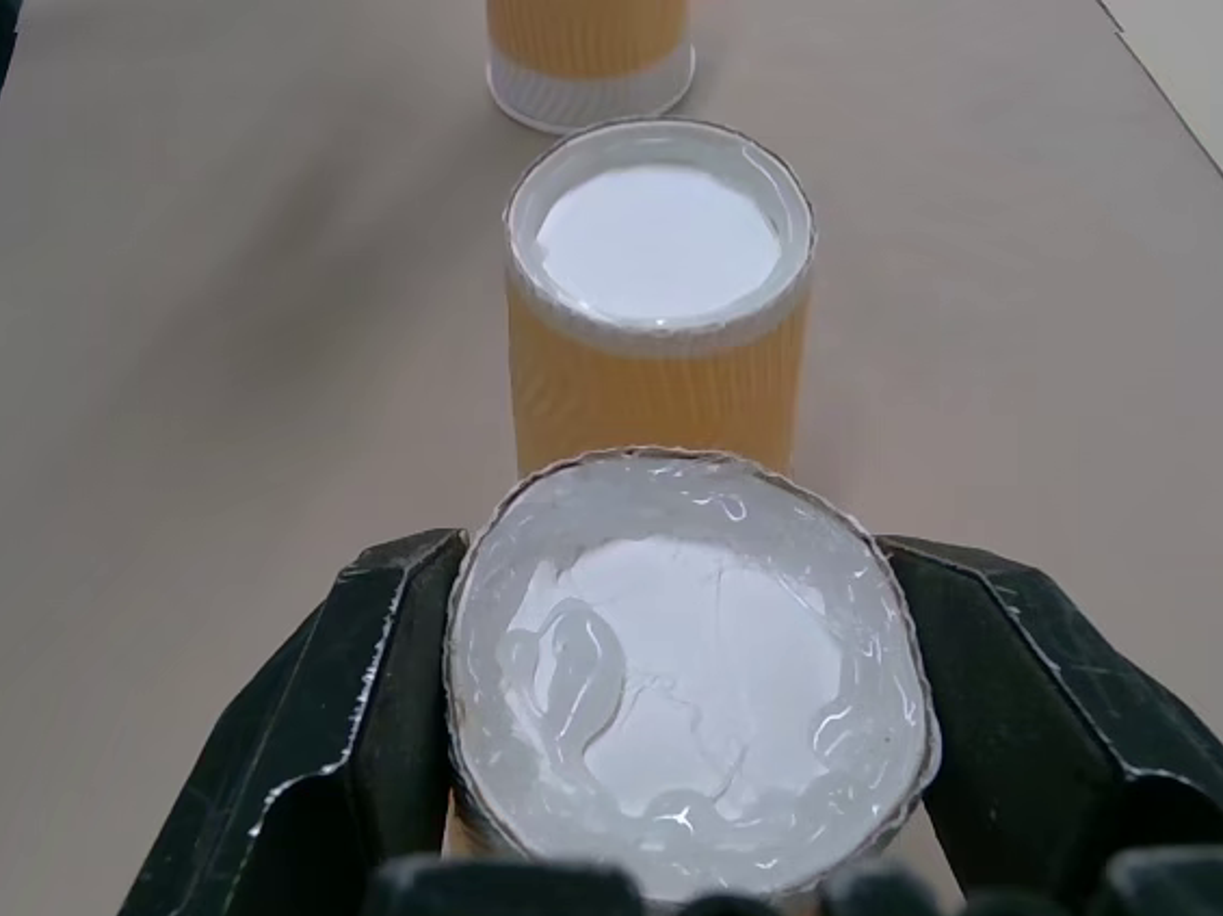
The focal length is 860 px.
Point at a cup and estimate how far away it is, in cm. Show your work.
Location: (661, 237)
Edge pixels: (508, 297), (809, 294)
Span in pixels = √((809 - 508)² + (297 - 294)²) = 301 px
Actual span ≈ 5.2 cm
Depth = focal length × actual span / span in pixels = 860 × 5.2 / 301 = 14.9 cm
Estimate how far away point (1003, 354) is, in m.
0.238
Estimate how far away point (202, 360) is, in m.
0.240
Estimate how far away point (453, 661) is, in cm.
8.5
